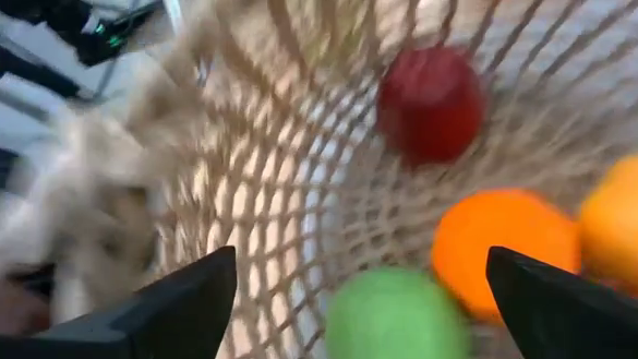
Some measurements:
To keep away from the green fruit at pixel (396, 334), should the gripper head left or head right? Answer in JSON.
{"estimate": "left"}
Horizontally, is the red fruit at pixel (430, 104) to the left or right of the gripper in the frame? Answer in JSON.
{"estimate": "right"}
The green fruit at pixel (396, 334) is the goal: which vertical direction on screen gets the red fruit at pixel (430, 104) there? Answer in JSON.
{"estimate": "down"}
